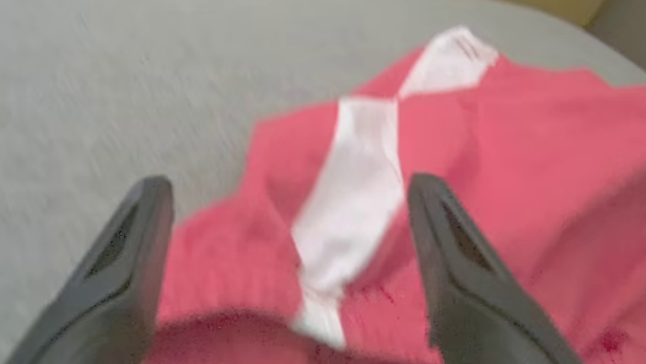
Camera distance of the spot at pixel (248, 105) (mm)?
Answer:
277
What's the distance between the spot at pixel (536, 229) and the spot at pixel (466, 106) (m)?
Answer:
0.092
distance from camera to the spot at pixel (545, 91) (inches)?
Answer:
11.4
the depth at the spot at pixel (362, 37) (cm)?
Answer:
38.0
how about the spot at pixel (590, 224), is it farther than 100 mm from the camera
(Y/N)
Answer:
Y.
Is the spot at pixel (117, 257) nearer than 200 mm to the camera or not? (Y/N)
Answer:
Y.
